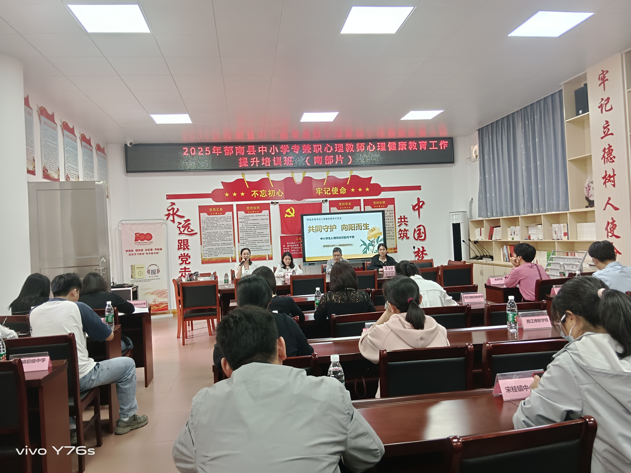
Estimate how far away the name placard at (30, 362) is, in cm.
266.0
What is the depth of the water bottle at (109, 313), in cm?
380.5
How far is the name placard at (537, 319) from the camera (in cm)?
300.1
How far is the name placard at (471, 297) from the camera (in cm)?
416.5
